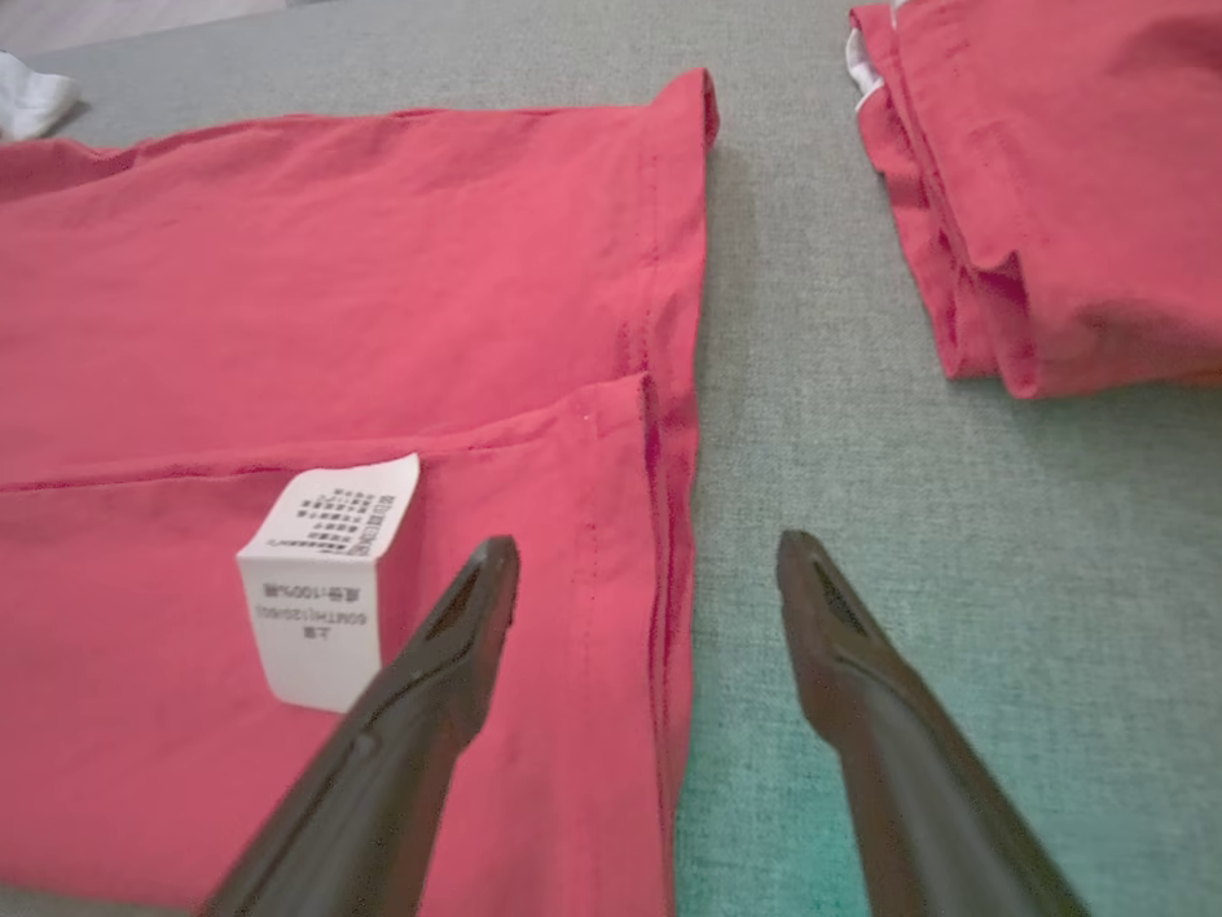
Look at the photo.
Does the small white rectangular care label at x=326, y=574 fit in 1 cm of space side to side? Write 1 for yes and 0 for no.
0
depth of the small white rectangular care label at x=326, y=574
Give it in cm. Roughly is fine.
11 cm
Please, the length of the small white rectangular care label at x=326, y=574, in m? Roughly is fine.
0.05 m
